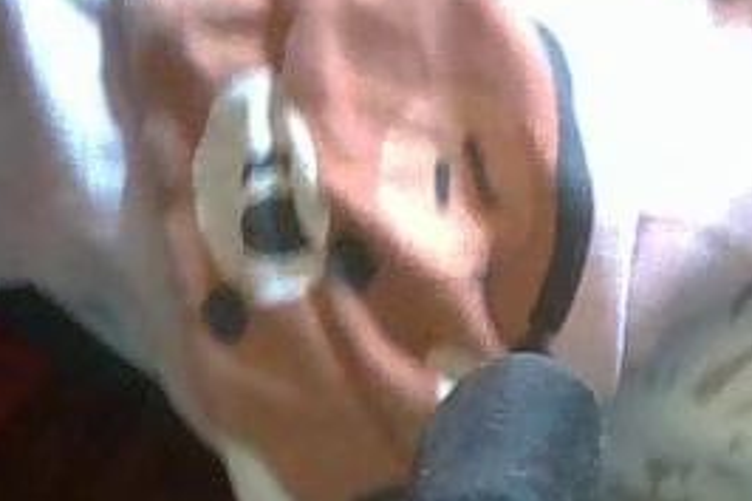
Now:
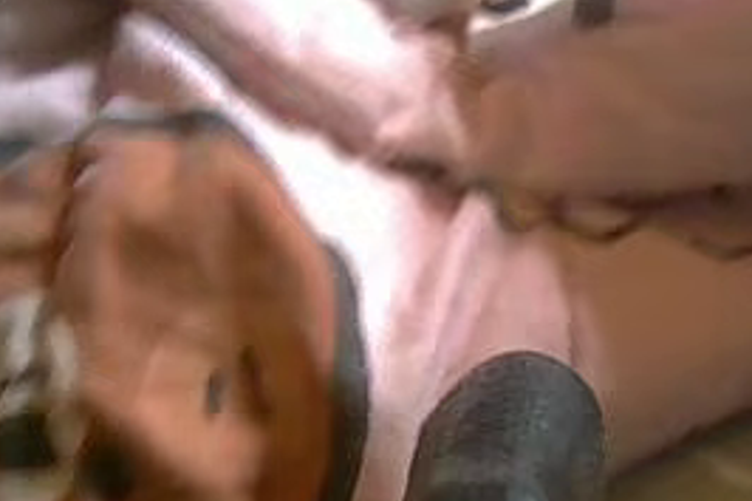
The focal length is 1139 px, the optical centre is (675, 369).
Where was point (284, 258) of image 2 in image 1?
[503, 49]
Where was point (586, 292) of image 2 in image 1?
out of view
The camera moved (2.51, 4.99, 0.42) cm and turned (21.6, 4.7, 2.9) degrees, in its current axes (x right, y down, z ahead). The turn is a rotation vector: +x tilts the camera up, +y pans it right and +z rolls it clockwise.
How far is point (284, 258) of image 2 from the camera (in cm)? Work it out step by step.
Match in image 1: (503, 49)
Lens distortion: small
Without the rotation = (503, 49) rotated by (-21.6, -4.7, -2.9) degrees = (407, 497)
Shift in y = 497 - 258 = 239 px
Pixels from centre = 497 - 369 = 128 px
Depth = (focal length · move down - pixels from centre · move ahead) / shift = (1139 · 4.99 - 128 · 0.42) / 239 = (5683.61 - 53.76) / 239 = 5629.85 / 239 = 23.6 cm
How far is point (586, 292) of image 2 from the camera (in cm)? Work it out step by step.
Match in image 1: out of view, so can't triangulate
Depth ≈ 26.1 cm
